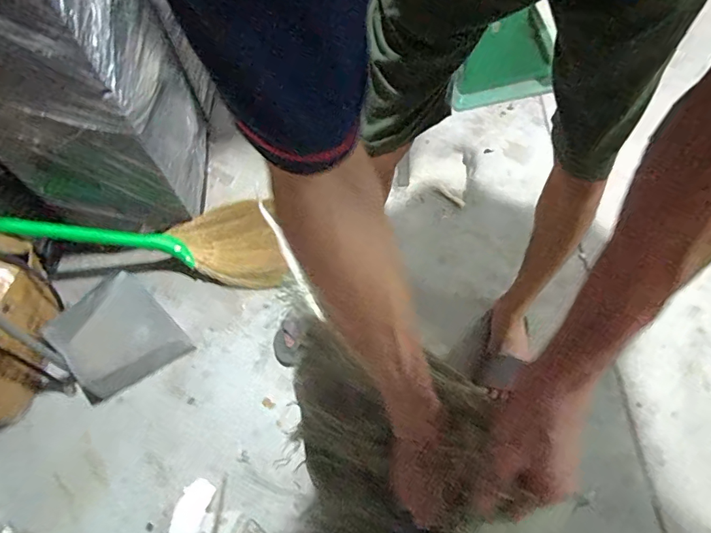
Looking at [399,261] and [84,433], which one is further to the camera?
[84,433]

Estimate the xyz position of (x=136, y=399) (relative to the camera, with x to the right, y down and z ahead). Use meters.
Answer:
(-0.506, 0.308, 1.054)

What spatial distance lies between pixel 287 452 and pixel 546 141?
1072mm

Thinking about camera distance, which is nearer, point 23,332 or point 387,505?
point 387,505

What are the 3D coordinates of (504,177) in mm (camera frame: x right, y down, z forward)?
(419, -250, 1278)

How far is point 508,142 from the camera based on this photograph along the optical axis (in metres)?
1.329

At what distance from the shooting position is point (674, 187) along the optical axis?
29.5 cm

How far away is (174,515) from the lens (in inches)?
35.72

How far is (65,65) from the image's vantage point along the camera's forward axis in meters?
0.808

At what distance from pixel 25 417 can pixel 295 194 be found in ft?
3.583

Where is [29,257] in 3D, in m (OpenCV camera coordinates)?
(-0.774, -0.023, 1.082)

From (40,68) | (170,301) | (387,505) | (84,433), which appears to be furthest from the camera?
(170,301)

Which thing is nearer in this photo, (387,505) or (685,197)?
(685,197)

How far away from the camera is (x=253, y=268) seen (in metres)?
1.175

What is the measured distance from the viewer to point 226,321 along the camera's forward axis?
1135 mm

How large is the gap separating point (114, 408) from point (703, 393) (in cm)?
131.2

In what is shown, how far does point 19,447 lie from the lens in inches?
40.11

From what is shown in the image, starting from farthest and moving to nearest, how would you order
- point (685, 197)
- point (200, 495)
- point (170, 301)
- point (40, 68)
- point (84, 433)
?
point (170, 301) > point (84, 433) > point (200, 495) > point (40, 68) > point (685, 197)

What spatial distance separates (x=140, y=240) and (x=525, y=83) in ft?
3.964

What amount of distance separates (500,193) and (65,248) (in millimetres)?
1175

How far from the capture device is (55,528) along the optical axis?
0.931 meters

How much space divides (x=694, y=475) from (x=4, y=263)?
4.960 ft

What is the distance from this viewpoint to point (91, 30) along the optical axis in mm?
798
